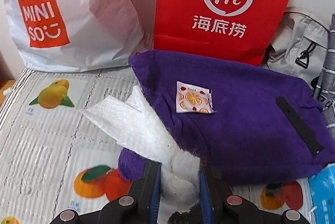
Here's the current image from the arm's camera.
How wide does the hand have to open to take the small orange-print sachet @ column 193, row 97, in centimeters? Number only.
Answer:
5.9
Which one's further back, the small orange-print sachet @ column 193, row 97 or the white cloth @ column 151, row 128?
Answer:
small orange-print sachet
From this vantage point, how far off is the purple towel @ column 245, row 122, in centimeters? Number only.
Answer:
30.3
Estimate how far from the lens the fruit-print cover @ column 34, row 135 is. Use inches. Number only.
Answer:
9.0
